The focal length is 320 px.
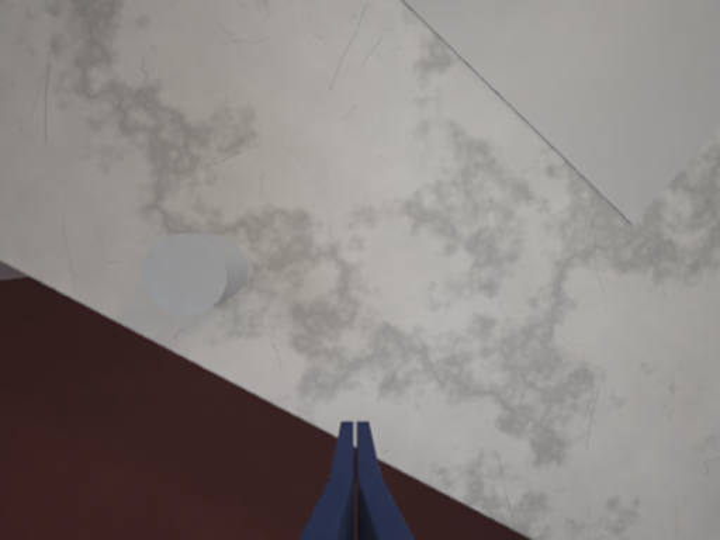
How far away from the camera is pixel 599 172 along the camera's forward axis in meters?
0.17

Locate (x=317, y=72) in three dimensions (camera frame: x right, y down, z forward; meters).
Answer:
(-0.021, -0.097, 0.159)

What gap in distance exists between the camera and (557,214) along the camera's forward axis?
172mm

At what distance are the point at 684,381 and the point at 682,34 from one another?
18.6cm

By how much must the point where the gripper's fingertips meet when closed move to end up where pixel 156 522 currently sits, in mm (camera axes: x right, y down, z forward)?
(-173, 154, 167)

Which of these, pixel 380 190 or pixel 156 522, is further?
pixel 156 522

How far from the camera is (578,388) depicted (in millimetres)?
183

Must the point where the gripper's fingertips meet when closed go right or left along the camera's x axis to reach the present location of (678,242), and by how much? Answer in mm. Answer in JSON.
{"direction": "right", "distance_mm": 175}

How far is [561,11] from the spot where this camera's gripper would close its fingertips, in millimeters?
221

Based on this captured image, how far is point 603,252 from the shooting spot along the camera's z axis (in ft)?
0.57

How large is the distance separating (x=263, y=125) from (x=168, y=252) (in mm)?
76

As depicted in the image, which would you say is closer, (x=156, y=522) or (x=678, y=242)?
(x=678, y=242)

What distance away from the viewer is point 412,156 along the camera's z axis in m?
0.17

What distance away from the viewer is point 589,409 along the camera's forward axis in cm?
18.4

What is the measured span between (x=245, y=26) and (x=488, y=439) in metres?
0.25

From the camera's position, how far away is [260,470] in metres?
0.39

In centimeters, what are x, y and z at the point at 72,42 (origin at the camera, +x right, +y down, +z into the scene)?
(-13.5, -10.7, 15.3)

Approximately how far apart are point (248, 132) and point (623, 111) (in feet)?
0.63

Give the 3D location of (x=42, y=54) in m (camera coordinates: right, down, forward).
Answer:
(-0.149, -0.102, 0.153)

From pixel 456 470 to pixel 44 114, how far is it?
0.921 feet

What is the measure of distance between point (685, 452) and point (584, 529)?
0.07m

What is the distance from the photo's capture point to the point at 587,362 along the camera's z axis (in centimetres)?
18.1

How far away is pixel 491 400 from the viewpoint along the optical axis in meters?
0.18

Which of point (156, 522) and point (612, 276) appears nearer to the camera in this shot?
point (612, 276)

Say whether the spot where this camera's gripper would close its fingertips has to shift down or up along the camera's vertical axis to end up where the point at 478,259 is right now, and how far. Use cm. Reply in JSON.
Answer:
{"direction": "up", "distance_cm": 6.9}
